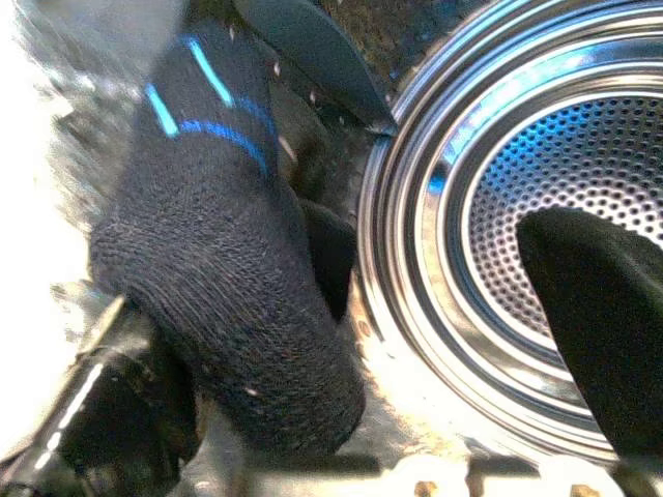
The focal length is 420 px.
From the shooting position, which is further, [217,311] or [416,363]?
[416,363]

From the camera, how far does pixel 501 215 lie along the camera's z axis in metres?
0.53

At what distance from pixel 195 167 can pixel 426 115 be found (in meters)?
0.51

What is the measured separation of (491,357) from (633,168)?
271mm

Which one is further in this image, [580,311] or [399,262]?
[399,262]

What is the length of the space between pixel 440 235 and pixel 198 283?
0.52 m

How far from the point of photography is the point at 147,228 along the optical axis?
0.215 feet

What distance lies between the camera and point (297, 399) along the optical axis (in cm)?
6.3

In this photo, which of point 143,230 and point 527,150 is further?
point 527,150

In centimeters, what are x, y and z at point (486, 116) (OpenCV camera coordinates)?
(19.5, -15.9, 52.6)

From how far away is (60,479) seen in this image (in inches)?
1.99

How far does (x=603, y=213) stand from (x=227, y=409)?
544 mm

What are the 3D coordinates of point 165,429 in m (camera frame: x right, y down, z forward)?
(-0.024, 0.027, 0.061)

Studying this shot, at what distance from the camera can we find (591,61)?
0.47 meters

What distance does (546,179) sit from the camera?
51.1cm

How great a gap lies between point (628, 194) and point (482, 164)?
164 millimetres

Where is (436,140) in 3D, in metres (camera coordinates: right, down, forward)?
(0.136, -0.133, 0.543)

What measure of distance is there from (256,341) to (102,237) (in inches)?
1.18

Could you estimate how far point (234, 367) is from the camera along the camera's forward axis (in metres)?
0.06

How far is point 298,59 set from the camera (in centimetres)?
44.5

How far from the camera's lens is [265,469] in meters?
0.05
